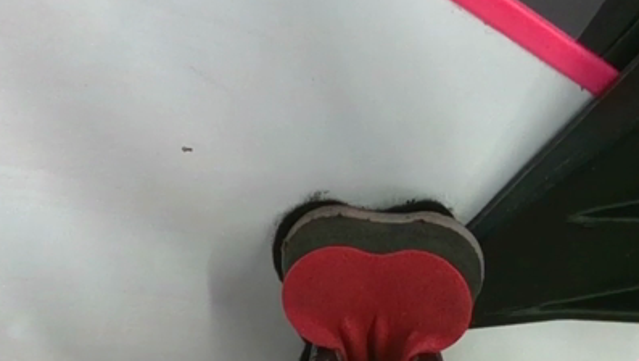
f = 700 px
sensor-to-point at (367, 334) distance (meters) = 0.118
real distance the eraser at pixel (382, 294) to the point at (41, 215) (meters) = 0.063
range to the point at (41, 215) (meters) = 0.130
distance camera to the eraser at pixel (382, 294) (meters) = 0.118
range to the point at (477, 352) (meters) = 0.148
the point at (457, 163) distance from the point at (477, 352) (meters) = 0.048
